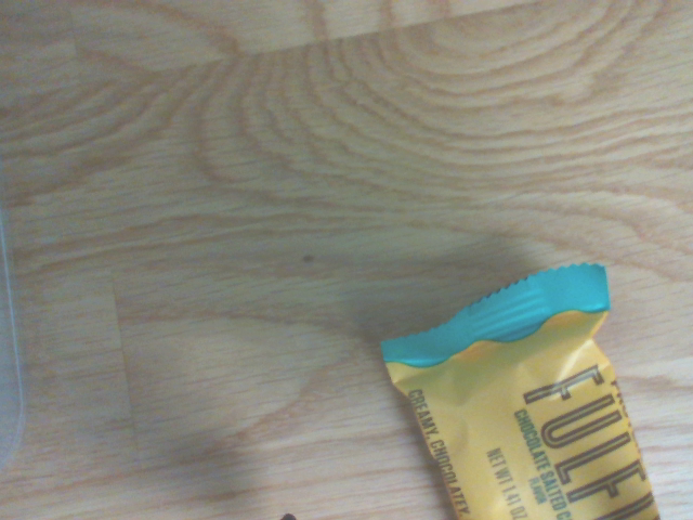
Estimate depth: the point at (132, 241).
Roughly 18.5 centimetres.
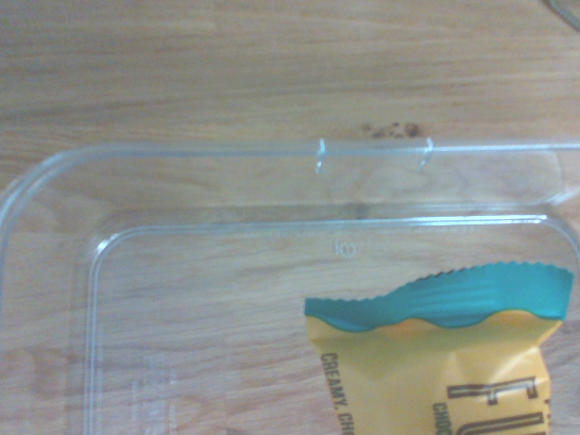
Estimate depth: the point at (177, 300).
Roughly 29.0 centimetres.
